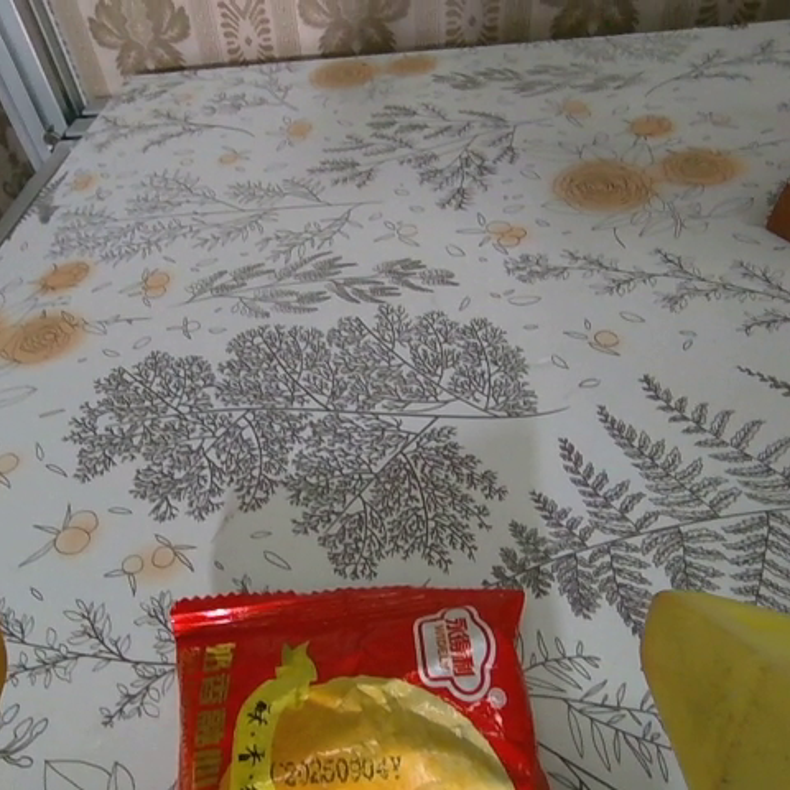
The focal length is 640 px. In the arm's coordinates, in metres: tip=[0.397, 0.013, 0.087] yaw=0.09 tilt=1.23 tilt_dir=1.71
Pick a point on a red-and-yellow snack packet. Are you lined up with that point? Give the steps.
Red-and-yellow snack packet: pixel (344, 693)
Spot straight below the gripper: (352, 736)
Gap right in the picture ≈ -0.001 m
Gap up in the picture ≈ 0.008 m
Picture right, in the arm's axes = (cos(yaw), sin(yaw)) = (cos(0.09), sin(0.09)) = (0.996, 0.090)
Picture up, in the arm's axes = (-sin(yaw), cos(yaw)) = (-0.090, 0.996)
Move = gap right * picture right + gap up * picture up = -0.001 * (0.996, 0.090) + 0.008 * (-0.090, 0.996) = (-0.002, 0.008) m
Goal = tip + move = (0.397, 0.013) + (-0.002, 0.008) = (0.395, 0.021) m
Distance to move = sqrt((-0.002)^2 + 0.008^2) = 0.008 m
Lined up (within 0.02 m)? 0.008 < 0.02, so yes
